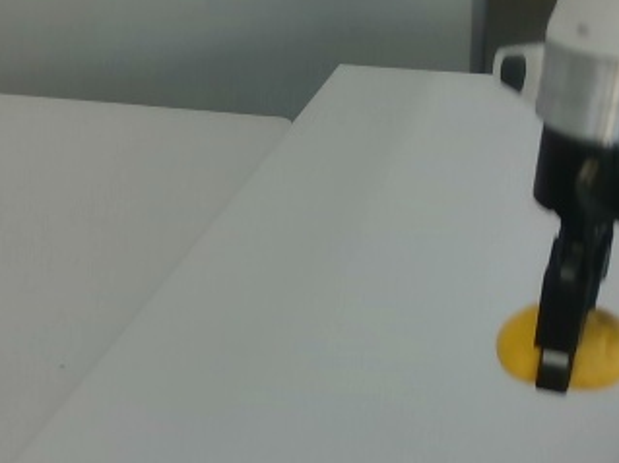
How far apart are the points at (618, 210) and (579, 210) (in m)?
0.02
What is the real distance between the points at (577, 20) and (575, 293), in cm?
16.1
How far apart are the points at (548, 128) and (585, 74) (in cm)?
6.9
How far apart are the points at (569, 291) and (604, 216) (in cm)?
5.1
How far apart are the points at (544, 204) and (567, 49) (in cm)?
9.8
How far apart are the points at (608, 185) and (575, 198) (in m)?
0.02
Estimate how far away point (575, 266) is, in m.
0.73
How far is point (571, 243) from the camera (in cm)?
74.4
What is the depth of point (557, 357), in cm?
78.3
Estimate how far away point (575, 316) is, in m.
0.74
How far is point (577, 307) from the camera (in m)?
0.73
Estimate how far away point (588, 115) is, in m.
0.69
